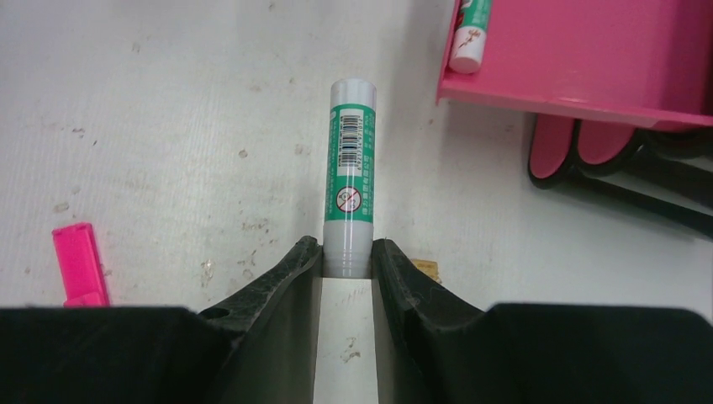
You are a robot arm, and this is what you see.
the green-and-white tube at pixel (352, 117) width (centimetres):
1.8
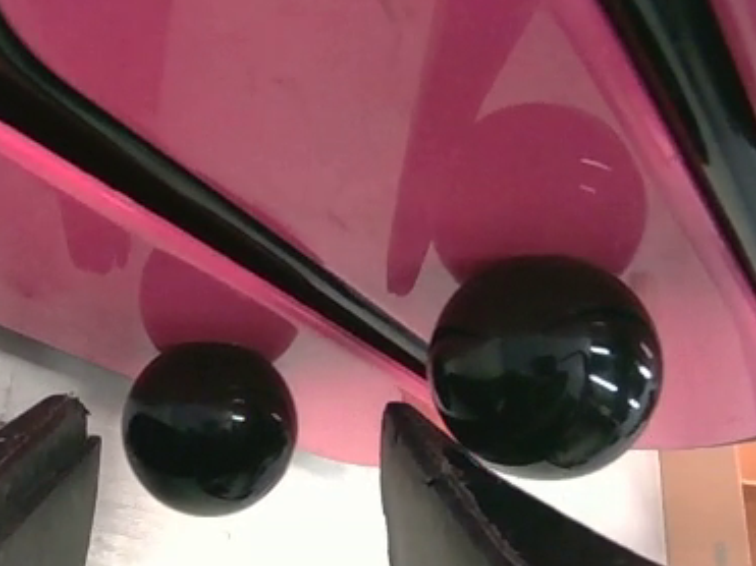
the black knob at pixel (545, 357) width (centimetres):
2.9
